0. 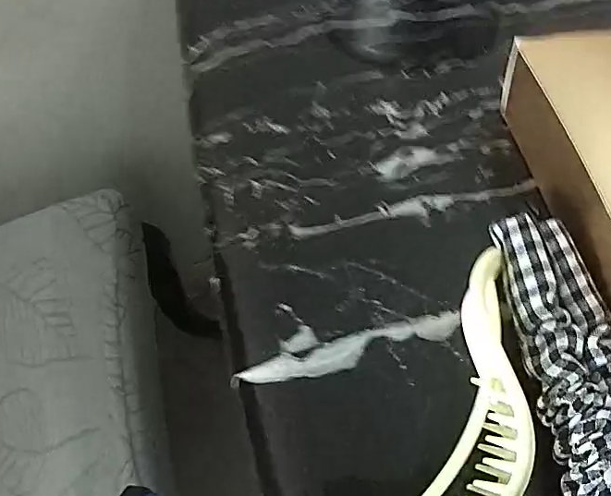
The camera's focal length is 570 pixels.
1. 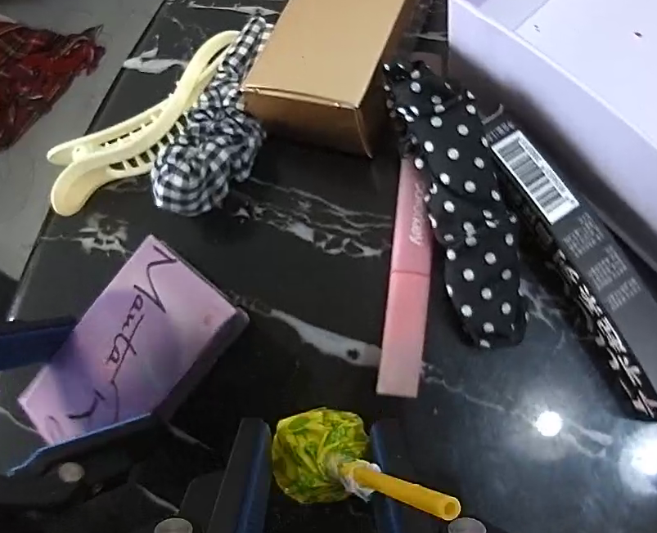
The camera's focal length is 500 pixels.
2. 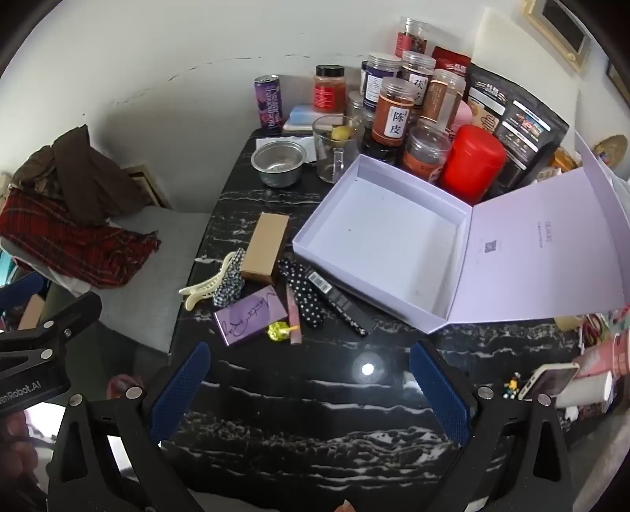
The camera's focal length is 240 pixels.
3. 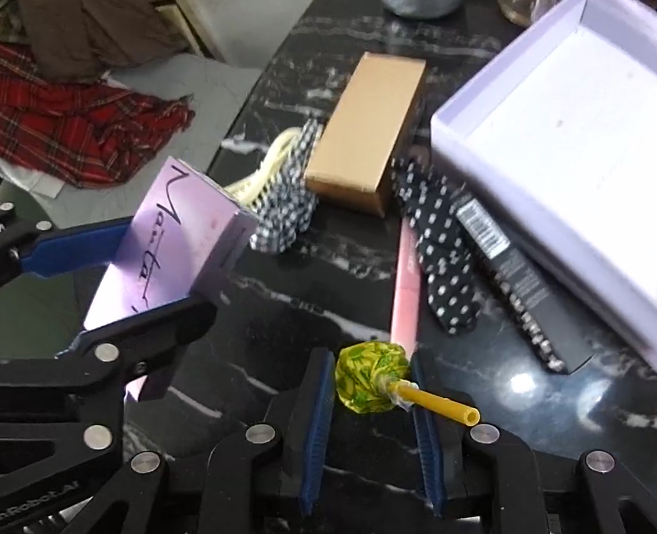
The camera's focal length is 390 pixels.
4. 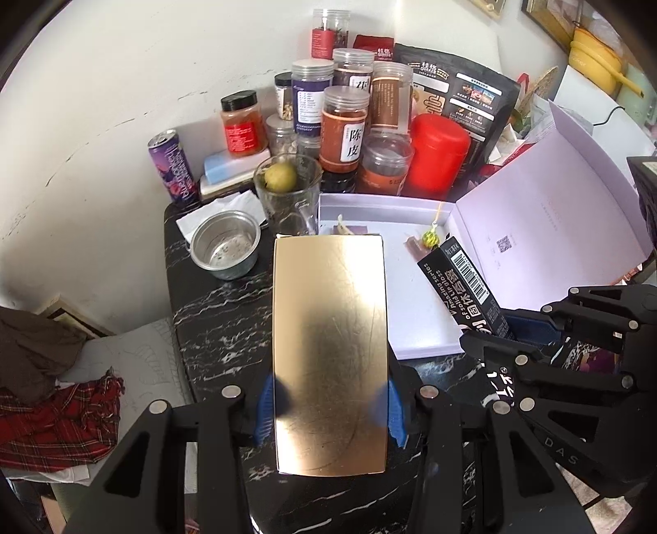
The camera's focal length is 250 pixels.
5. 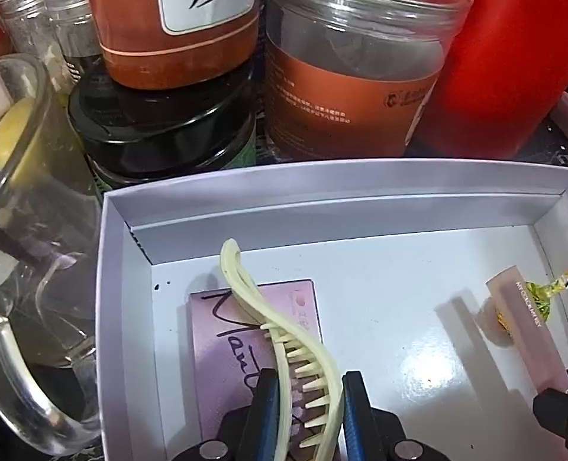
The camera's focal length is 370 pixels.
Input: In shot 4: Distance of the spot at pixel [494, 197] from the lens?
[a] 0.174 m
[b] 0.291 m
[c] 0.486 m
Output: [b]
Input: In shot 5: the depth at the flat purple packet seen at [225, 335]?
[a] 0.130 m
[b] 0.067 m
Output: [a]
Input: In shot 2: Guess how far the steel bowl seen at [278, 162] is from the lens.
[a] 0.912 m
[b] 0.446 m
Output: [b]
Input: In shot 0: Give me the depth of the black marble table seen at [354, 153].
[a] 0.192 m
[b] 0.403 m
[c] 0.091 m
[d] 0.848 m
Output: [a]
